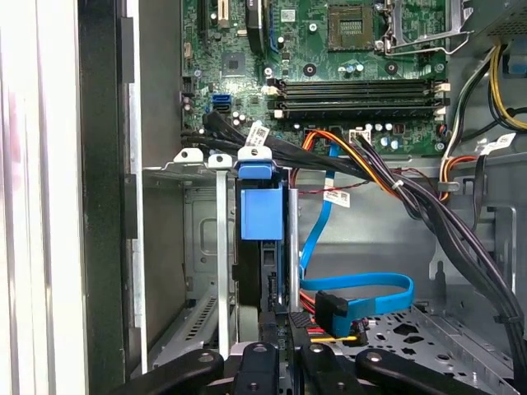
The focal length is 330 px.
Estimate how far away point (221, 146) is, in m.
0.257
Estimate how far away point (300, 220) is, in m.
0.324
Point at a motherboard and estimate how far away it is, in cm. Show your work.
Position in the image: (297, 66)
Edges: (183, 77), (445, 77)
Span in pixels = 445 − 183 = 262 px
Real span ≈ 24.2 cm
Distance from the camera = focal length × real span / span in pixels = 330 × 24.2 / 262 = 30.5 cm
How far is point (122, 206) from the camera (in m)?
0.157
